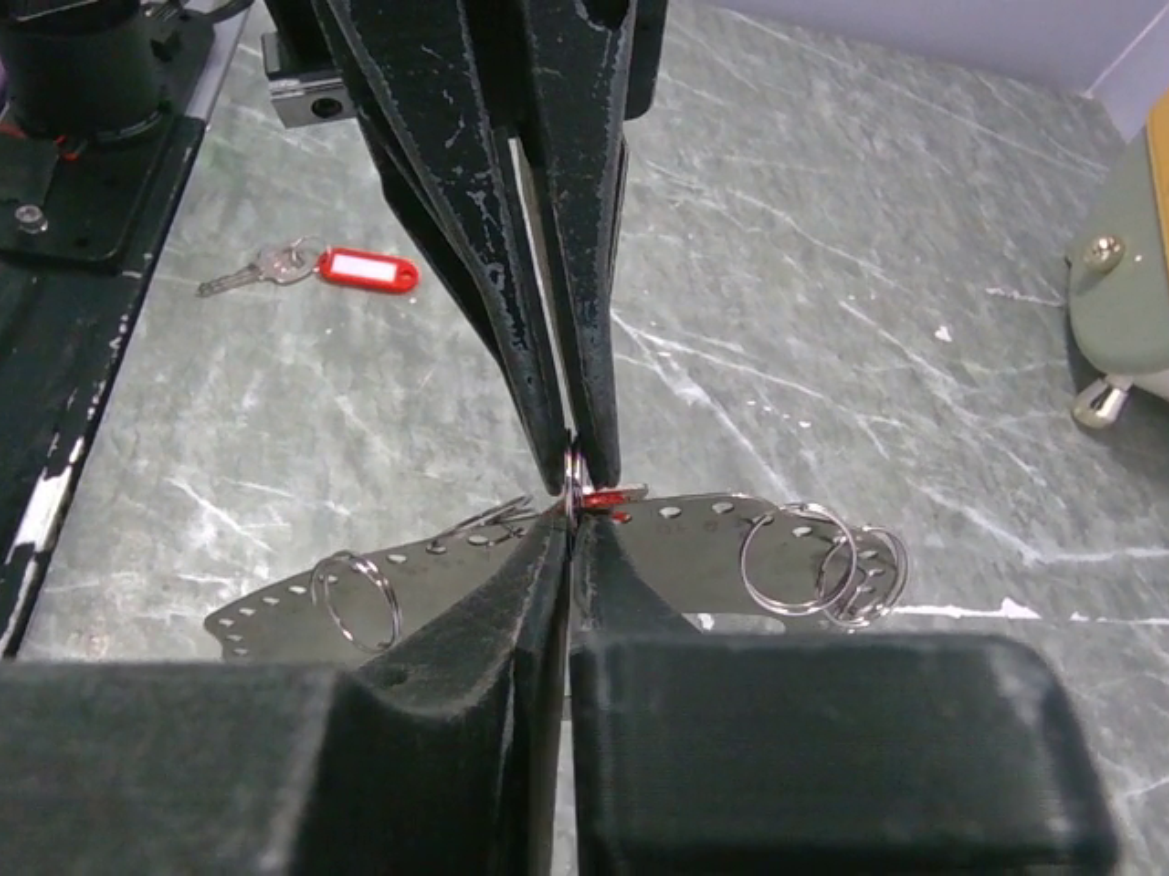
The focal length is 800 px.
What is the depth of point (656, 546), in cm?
15.6
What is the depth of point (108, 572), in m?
0.291
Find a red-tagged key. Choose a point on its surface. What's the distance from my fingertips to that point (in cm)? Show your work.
Where the fingertips would meet: pixel (577, 534), depth ≈ 14.9 cm
Red-tagged key: pixel (358, 269), depth ≈ 39.3 cm
Ahead = object depth - fingertip depth = 39.3 - 14.9 = 24.4 cm
Right of the fingertips ≈ -11.8 cm
Down from the fingertips ≈ -10.1 cm
Distance = sqrt(ahead^2 + right^2 + down^2) = sqrt(24.4^2 + (-11.8)^2 + (-10.1)^2) = 28.9 cm
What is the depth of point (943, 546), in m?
0.397
